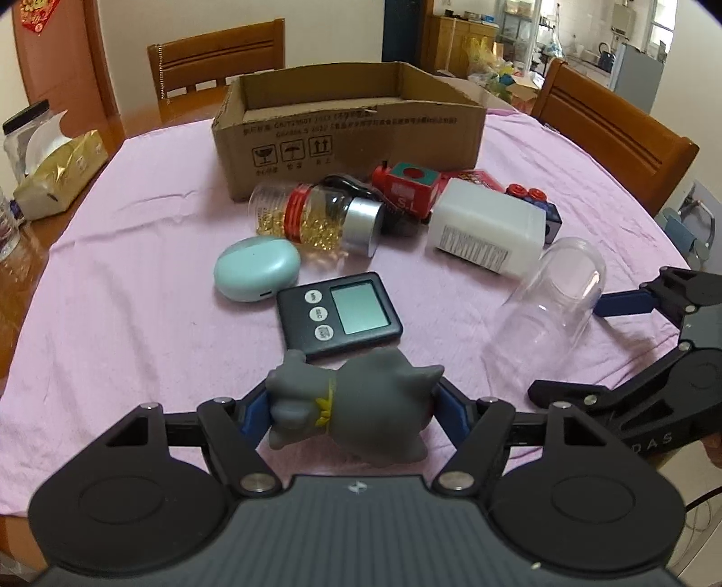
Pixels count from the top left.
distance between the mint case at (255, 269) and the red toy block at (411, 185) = 0.125 metres
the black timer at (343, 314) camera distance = 0.202 metres
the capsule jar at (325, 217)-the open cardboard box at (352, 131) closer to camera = the capsule jar
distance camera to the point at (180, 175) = 0.320 metres
